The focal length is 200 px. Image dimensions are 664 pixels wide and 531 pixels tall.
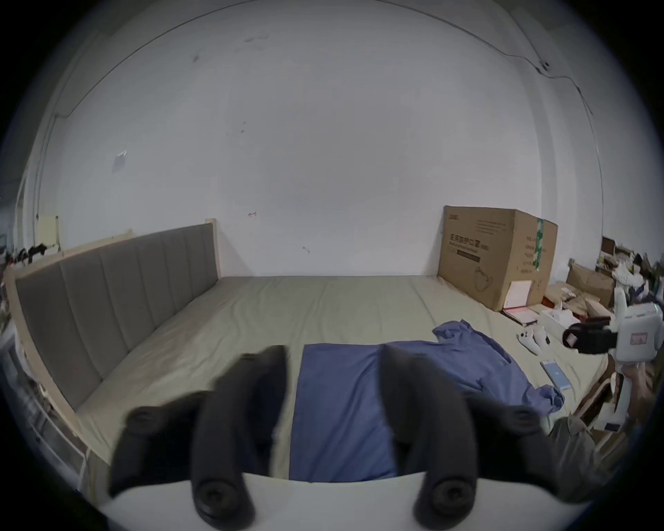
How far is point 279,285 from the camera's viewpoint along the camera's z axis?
1038 millimetres

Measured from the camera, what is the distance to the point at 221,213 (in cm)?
107.9

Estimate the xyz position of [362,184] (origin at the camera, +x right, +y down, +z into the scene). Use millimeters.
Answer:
(182, -488, 1103)

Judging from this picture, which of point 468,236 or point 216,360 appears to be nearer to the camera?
point 216,360

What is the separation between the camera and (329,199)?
1115 millimetres

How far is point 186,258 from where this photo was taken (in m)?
0.77

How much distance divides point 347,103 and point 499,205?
1397 millimetres

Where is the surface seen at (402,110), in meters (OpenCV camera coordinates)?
(0.452, -1.017, 0.964)

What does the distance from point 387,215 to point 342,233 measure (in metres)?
0.30

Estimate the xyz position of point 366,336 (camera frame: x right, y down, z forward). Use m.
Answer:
(0.109, 0.226, 0.603)

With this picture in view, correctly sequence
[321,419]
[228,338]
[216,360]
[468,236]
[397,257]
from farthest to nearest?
[397,257] > [468,236] > [228,338] > [216,360] > [321,419]

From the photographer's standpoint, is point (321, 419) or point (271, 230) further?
point (271, 230)

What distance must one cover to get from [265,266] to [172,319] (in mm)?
658

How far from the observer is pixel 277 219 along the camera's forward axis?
112.1cm

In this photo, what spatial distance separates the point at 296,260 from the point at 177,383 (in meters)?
0.94

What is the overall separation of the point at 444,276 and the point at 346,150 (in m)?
1.03

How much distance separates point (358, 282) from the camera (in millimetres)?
1106

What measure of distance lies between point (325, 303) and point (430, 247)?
0.86 m

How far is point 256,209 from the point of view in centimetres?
109.4

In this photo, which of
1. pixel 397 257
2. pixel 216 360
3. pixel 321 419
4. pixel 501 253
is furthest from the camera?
pixel 397 257

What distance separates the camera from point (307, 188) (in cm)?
108.9

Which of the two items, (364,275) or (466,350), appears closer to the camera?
(466,350)

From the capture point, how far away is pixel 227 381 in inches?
2.57
